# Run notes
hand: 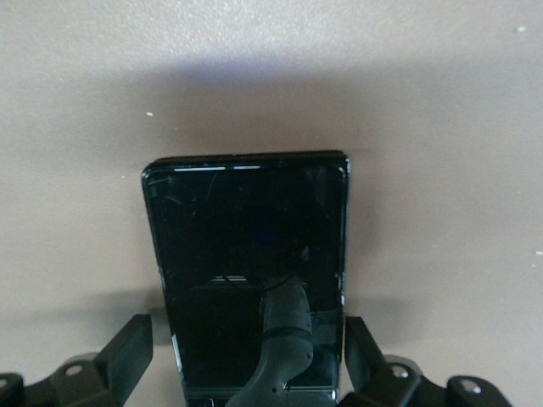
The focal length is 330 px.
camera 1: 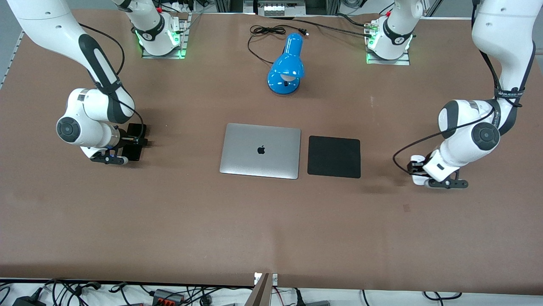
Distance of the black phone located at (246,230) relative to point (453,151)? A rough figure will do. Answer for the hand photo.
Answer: Straight line: 3 inches.
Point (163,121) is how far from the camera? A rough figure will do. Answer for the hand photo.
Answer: Around 4 inches.
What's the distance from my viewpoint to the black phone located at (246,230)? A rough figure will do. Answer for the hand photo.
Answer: The depth is 5 inches.
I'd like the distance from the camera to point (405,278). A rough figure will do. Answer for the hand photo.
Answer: I'd estimate 5 inches.
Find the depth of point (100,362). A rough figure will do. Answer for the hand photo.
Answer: Depth: 4 inches.
